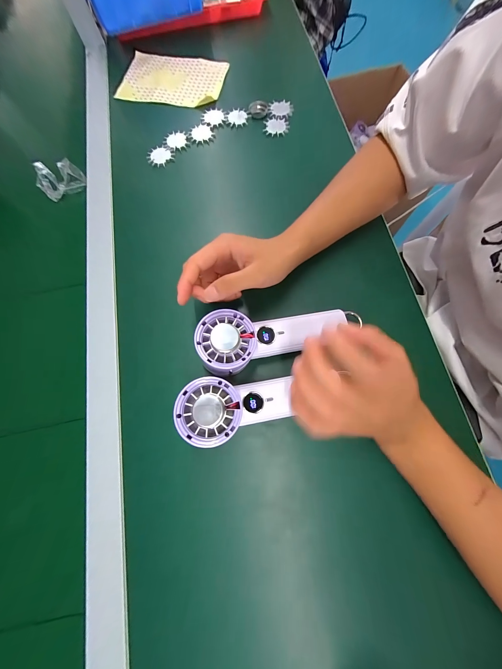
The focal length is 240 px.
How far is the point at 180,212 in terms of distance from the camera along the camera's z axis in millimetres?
475

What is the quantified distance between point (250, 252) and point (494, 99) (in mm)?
242

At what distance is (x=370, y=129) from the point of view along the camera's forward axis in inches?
37.60

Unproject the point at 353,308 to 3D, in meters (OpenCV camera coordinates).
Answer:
(0.147, -0.038, 0.339)

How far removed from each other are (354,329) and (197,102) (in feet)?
1.61

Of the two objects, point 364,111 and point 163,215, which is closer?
point 163,215

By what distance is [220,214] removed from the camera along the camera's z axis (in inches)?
19.53

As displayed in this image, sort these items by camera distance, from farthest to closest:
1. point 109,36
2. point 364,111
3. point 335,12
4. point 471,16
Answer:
point 364,111 → point 335,12 → point 109,36 → point 471,16

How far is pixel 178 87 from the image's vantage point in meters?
0.43

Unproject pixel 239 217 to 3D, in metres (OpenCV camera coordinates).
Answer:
(-0.024, -0.252, 0.505)

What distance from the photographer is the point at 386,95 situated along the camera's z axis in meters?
0.90

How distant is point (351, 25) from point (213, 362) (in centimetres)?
131.2

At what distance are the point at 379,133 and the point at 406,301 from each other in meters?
0.21

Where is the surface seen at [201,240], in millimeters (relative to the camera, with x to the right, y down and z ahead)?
(-112, -212, 534)

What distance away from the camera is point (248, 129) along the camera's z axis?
0.40 m

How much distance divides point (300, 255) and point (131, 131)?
404 millimetres

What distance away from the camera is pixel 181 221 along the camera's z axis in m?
0.49

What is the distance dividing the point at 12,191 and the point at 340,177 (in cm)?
178.2

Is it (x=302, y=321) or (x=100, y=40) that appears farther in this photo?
(x=100, y=40)

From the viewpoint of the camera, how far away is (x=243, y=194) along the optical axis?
1.537 feet

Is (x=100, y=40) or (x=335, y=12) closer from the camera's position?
(x=100, y=40)

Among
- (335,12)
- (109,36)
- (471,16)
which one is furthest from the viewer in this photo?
(335,12)

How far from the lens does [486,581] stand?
20.1cm
